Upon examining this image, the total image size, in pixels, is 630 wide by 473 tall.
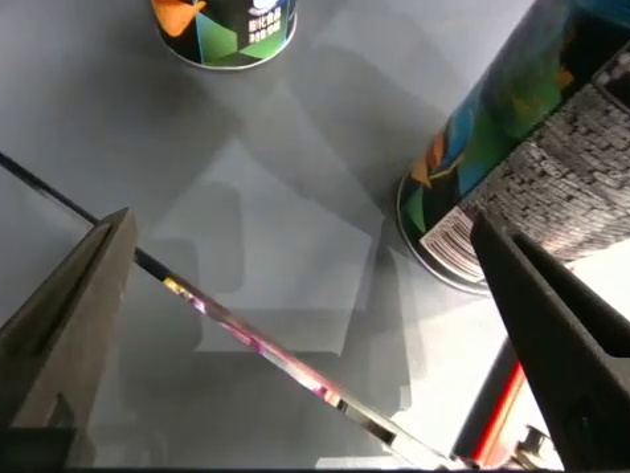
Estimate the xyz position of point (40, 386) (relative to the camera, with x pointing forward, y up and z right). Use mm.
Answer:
(68, -25, -46)

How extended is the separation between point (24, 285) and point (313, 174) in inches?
4.82

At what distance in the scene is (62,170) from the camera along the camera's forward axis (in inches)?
6.90

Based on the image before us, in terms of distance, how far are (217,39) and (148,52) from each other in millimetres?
40

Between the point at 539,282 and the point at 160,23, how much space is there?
0.18 meters

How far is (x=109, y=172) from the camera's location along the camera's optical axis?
0.582ft

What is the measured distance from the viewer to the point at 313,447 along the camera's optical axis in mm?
150

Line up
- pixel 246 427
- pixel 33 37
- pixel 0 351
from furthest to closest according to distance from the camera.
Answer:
pixel 33 37, pixel 246 427, pixel 0 351

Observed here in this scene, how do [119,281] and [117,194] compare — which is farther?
[117,194]

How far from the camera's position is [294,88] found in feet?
0.67

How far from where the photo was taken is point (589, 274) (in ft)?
0.62

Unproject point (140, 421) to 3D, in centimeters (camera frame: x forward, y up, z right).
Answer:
(14.6, -6.4, -6.0)

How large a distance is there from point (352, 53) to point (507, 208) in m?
0.12

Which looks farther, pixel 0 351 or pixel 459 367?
pixel 459 367

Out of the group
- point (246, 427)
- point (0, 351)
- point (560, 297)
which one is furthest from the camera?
point (246, 427)

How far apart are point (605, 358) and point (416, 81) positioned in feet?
0.52

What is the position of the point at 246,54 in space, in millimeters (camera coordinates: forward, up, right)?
(195, 81, -31)

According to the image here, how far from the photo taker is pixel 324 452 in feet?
0.49

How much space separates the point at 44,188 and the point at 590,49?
0.19 meters

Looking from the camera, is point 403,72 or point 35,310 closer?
point 35,310

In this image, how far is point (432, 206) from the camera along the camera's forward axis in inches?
6.23

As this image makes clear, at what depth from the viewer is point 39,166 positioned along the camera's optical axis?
175 millimetres

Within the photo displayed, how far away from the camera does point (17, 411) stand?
0.06m
